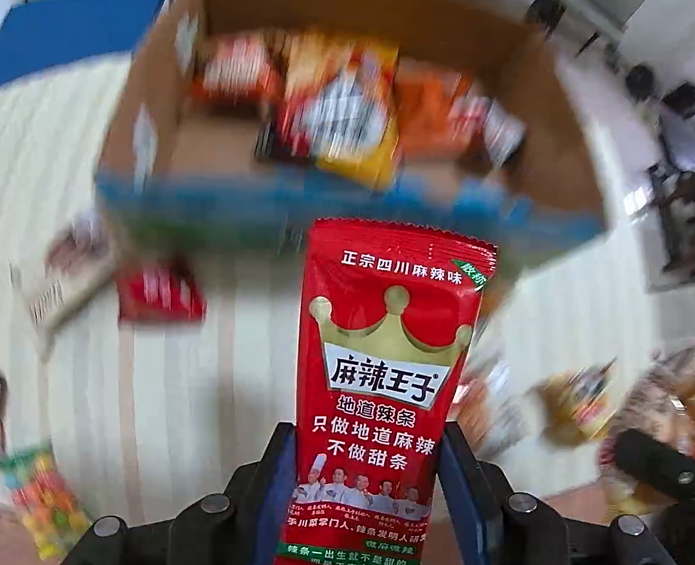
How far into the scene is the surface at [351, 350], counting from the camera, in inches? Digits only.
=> 4.4
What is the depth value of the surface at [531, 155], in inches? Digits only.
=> 12.3
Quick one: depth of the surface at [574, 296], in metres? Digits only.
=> 0.348
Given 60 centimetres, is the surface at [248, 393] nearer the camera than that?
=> yes
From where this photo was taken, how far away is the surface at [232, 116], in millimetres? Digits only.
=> 310
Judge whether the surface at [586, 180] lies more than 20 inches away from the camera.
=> no
